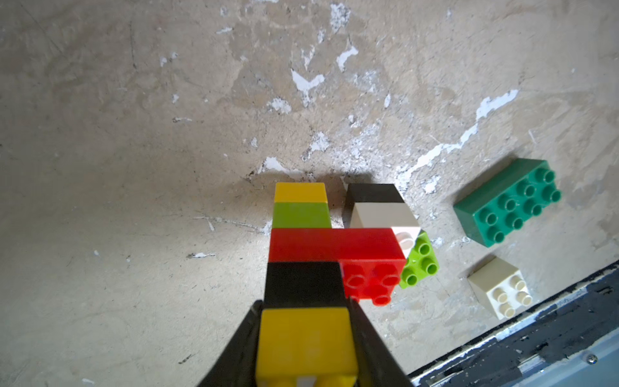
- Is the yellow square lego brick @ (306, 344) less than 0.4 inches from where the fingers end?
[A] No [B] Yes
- A
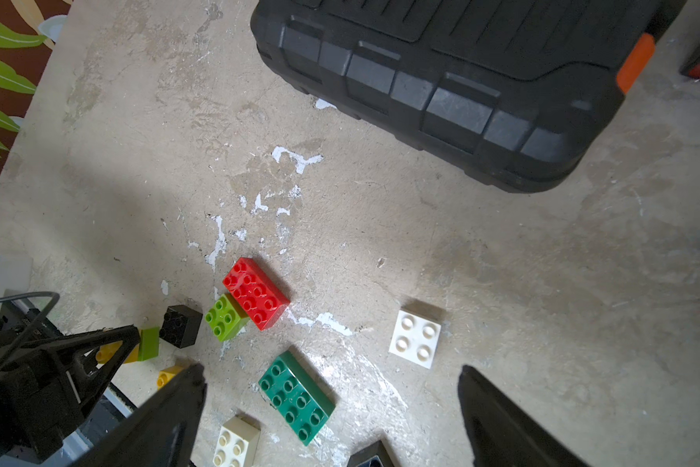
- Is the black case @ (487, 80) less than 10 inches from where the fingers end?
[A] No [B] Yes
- B
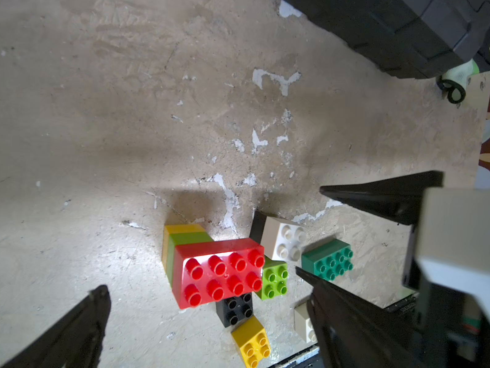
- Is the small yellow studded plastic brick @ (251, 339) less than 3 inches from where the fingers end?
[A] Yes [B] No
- B
